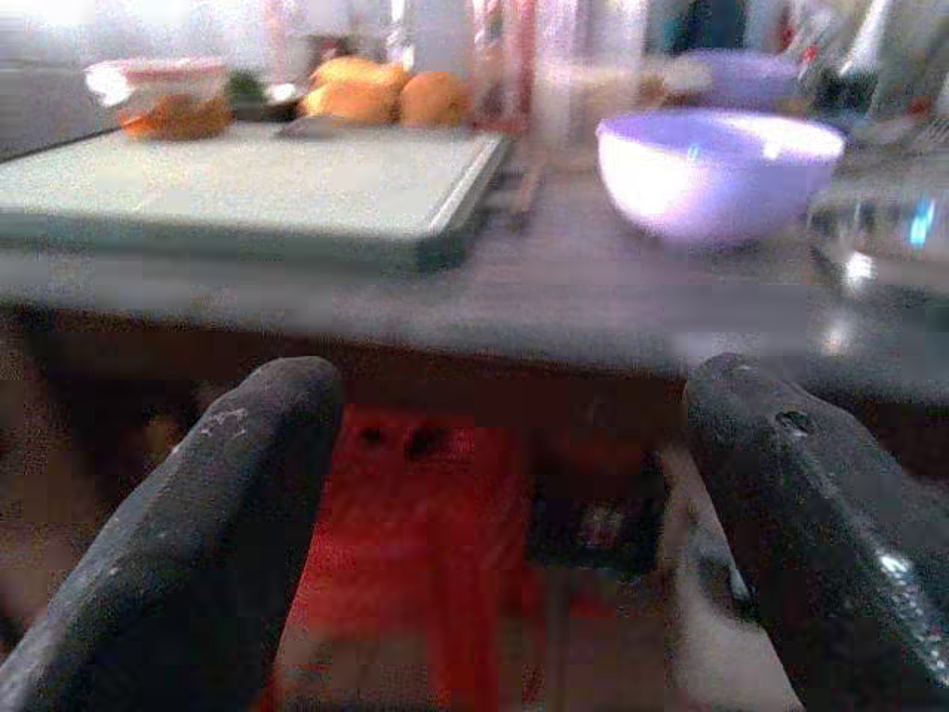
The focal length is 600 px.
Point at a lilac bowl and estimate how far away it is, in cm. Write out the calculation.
Location: (700, 177)
Edges: (602, 177), (831, 177)
Size in pixels = 831 - 602 = 229 px
Actual size ~ 12.3 cm
Depth = focal length * actual size / size in pixels = 600 * 12.3 / 229 = 32.2 cm
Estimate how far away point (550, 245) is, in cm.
37.5
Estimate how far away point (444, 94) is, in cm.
60.6
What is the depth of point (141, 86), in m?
0.504
